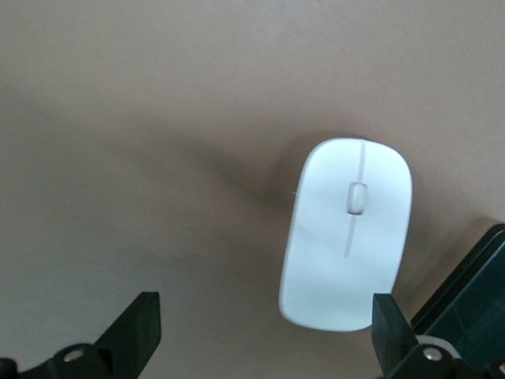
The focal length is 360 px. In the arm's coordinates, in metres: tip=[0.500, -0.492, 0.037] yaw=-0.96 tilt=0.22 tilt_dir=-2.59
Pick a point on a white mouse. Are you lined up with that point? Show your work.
White mouse: pixel (352, 212)
Spot straight below the gripper: (272, 252)
Offset right in the image ≈ 0.042 m
Offset up in the image ≈ 0.032 m
Image right, in the arm's axes = (cos(yaw), sin(yaw)) = (cos(-0.96), sin(-0.96)) = (0.574, -0.819)
Image up, in the arm's axes = (-sin(yaw), cos(yaw)) = (0.819, 0.574)
Move = offset right × image right + offset up × image up = 0.042 × (0.574, -0.819) + 0.032 × (0.819, 0.574) = (0.050, -0.016) m
Target = tip + move = (0.500, -0.492) + (0.050, -0.016) = (0.550, -0.508) m
Distance to move = √(0.050² + (-0.016)²) = 0.052 m
Lined up (within 0.02 m)? 0.052 ≥ 0.02, so no
